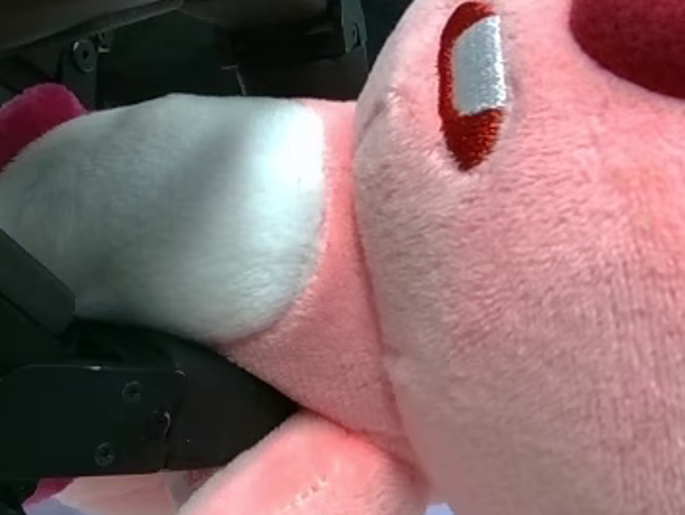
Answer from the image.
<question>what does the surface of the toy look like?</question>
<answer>it's a soft, short-pile fuzzy plush fabric.</answer>
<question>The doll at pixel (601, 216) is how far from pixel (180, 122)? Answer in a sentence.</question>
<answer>I get 5.4 cm.</answer>
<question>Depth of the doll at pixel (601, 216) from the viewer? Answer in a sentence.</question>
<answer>It's roughly 7.9 cm from the lens.</answer>
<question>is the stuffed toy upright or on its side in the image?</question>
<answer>it's on its side, with its head toward the right.</answer>
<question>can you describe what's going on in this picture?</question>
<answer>a pink plush toy with a white belly fills most of the view, seen very close up and lying sideways. black mechanical gripper parts are around it on the left, with more dark hardware behind it at the top.</answer>
